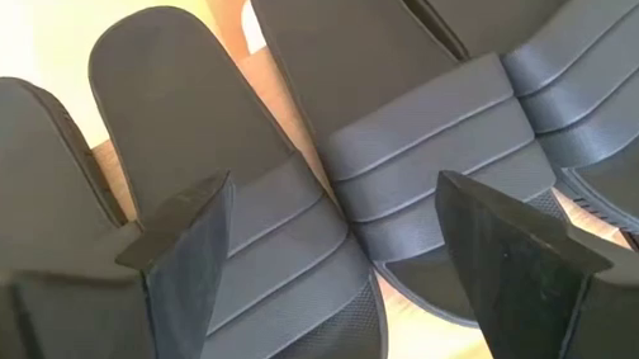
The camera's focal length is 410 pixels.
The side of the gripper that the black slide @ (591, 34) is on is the right.
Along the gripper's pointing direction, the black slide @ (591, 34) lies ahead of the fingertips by 0.088 metres.
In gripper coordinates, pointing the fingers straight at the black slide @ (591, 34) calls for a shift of 0.120 metres to the right and 0.032 metres up.
